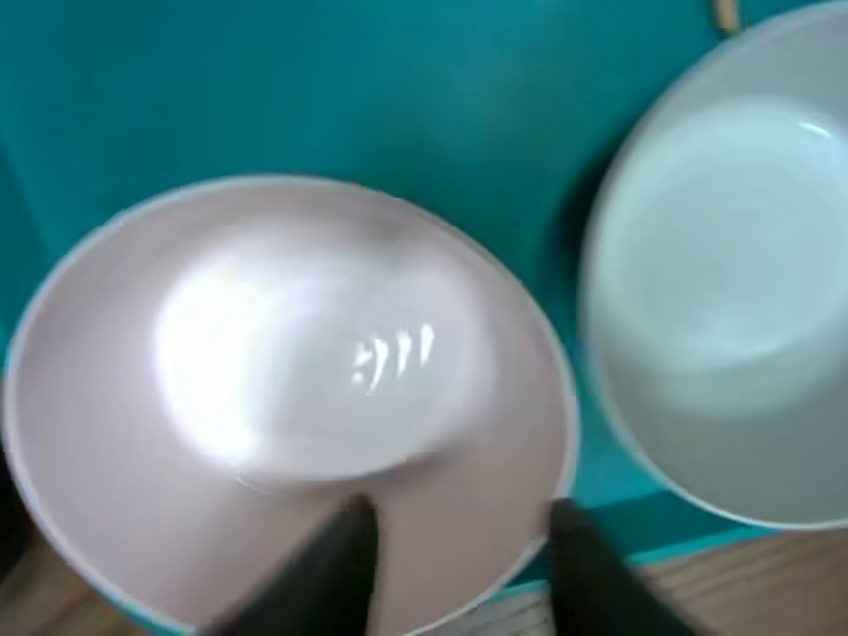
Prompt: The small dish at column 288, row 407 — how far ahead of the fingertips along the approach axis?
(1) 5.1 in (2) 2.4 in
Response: (2) 2.4 in

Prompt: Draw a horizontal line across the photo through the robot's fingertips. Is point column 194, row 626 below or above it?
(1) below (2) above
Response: (1) below

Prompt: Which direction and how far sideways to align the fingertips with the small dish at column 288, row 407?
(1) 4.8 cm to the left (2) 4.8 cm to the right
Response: (1) 4.8 cm to the left

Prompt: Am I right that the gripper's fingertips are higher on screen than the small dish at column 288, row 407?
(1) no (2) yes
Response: (1) no

